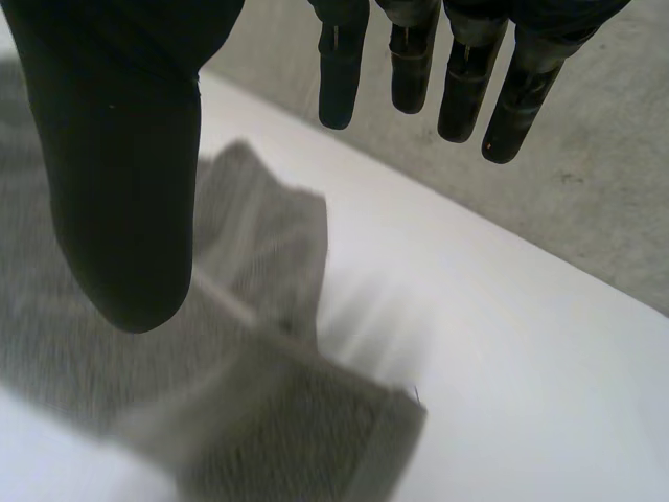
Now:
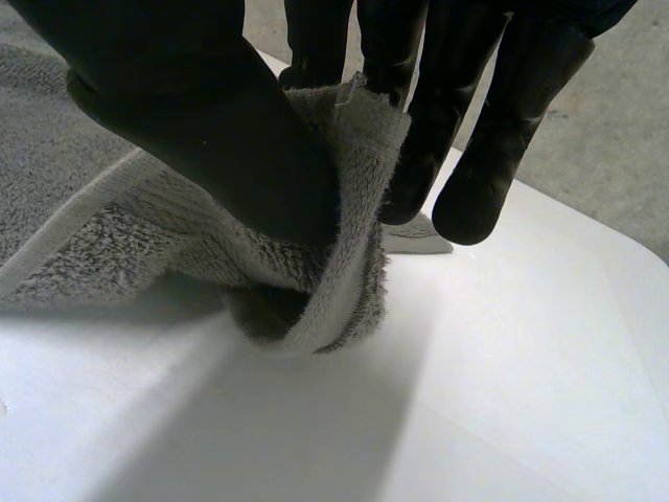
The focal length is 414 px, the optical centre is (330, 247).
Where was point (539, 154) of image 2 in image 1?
[553, 217]
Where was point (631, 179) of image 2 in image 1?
[651, 246]
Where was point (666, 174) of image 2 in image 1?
out of view
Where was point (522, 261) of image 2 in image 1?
[532, 358]
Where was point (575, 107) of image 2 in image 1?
[590, 171]
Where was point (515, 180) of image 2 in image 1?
[528, 242]
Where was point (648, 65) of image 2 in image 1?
[667, 133]
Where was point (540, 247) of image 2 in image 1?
[553, 334]
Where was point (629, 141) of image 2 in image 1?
[648, 208]
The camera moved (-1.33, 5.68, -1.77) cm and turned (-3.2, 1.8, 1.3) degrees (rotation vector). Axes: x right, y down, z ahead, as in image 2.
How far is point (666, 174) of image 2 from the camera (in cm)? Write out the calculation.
Match in image 1: out of view, so can't triangulate
Depth ≈ 57.3 cm
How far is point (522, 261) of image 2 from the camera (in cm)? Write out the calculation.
Match in image 1: (532, 358)
Lens distortion: small
Corrected for the turn = (532, 358) rotated by (3.2, -1.8, -1.3) degrees = (516, 328)
Parallax in y = 328 - 261 = 67 px
Pixels from centre = 328 - 247 = 81 px
Depth = (focal length * move down - pixels from centre * move ahead) / parallax = (414 * 5.68 - 81 * (-1.77)) / 67 = (2351.52 - (-143.37)) / 67 = 2494.89 / 67 = 37.2 cm
